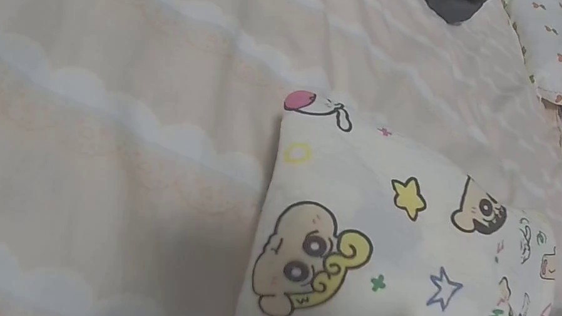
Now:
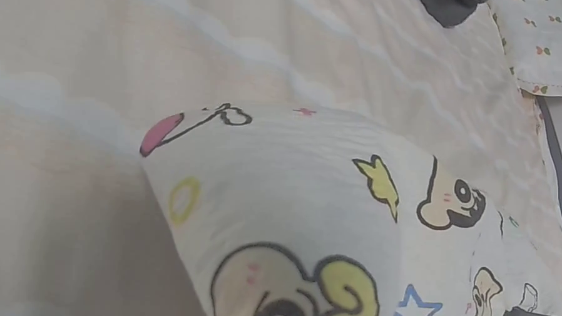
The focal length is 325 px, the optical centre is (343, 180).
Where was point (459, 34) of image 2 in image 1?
[466, 32]
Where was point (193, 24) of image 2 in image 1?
out of view
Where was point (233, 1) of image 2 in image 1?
out of view
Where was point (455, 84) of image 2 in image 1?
[453, 75]
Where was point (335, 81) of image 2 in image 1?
[293, 48]
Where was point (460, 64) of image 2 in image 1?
[463, 59]
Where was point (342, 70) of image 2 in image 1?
[305, 40]
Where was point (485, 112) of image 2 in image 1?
[493, 110]
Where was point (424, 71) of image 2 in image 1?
[414, 56]
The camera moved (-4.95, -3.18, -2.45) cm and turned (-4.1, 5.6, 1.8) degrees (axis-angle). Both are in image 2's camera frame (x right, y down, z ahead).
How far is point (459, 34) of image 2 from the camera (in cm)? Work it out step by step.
In image 1: (466, 32)
Lens distortion: too large to triangulate
Depth by eye ~ 48.6 cm
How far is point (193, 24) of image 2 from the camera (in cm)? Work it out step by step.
In image 1: out of view, so can't triangulate
Depth by eye ~ 14.8 cm
